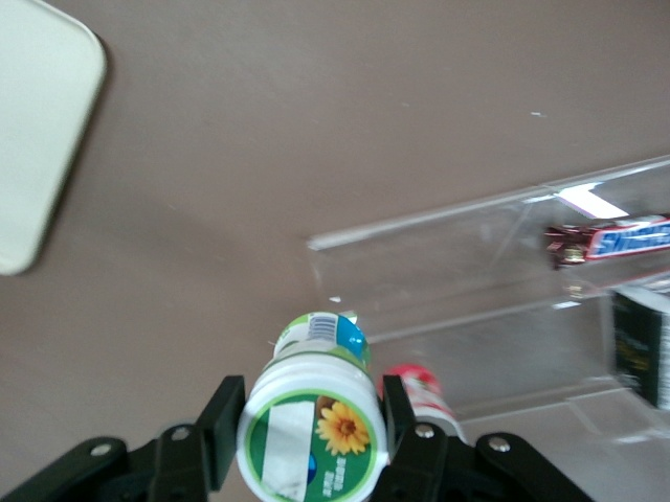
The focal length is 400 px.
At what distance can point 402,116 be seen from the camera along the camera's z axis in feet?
1.260

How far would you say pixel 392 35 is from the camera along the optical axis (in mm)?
371

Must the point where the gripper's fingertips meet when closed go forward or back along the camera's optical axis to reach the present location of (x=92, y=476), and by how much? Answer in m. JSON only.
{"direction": "back", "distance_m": 0.064}

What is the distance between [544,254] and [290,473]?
35.1cm

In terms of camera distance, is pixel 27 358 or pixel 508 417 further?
pixel 27 358

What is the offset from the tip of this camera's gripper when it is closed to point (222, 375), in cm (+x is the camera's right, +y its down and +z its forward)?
(-11.9, 8.4, 28.7)

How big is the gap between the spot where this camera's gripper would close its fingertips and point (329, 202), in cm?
26.7

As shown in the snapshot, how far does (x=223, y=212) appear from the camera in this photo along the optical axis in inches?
16.05

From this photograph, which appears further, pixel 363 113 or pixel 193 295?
pixel 193 295

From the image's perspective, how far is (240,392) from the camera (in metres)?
0.141

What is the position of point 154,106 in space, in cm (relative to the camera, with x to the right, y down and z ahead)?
(-18.1, -14.2, 39.0)

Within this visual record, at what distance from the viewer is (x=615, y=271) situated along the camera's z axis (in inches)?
14.83

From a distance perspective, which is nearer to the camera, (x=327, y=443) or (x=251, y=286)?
(x=327, y=443)

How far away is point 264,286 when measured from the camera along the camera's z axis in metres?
0.420

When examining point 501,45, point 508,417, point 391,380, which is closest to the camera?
point 391,380

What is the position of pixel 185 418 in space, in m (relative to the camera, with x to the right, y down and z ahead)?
(-0.174, 0.189, 0.453)

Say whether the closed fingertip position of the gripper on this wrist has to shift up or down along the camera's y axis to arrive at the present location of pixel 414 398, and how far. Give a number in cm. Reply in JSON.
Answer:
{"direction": "down", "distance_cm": 5.1}

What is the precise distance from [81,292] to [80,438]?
178 mm

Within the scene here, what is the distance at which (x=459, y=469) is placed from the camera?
0.097 m

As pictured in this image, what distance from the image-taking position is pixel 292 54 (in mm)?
377

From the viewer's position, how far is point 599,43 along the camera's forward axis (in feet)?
1.201

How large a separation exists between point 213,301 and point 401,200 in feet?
0.729

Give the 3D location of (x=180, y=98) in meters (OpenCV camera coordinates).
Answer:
(-0.154, -0.148, 0.388)

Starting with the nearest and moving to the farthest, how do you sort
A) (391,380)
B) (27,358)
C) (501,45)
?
(391,380) < (501,45) < (27,358)

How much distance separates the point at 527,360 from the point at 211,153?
383 millimetres

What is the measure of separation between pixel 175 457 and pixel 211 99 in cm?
36.2

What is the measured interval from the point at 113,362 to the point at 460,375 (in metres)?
0.378
